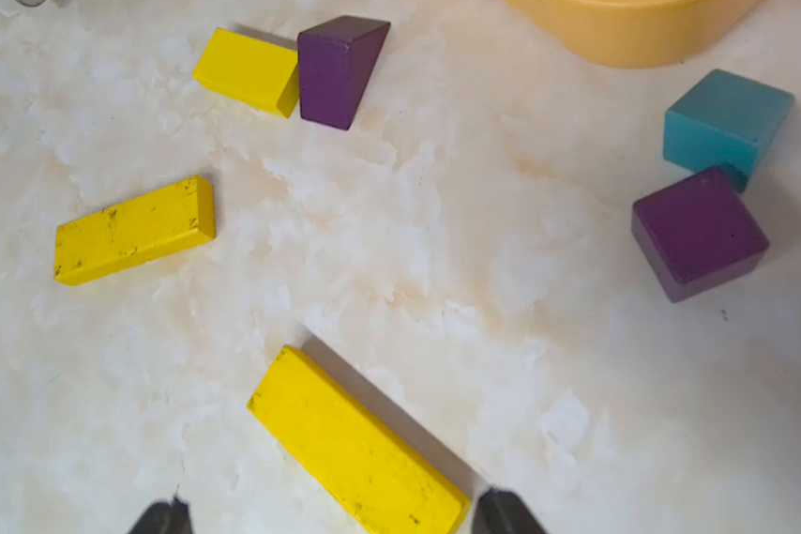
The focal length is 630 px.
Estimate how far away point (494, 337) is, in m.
0.247
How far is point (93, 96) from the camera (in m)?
0.389
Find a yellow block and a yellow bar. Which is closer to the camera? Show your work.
Yellow block: pixel (376, 476), depth ~ 23.2 cm
Yellow bar: pixel (245, 69), depth ~ 32.9 cm
Comparison: 23.2 < 32.9
Closer: yellow block
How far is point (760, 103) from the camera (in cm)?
22.4
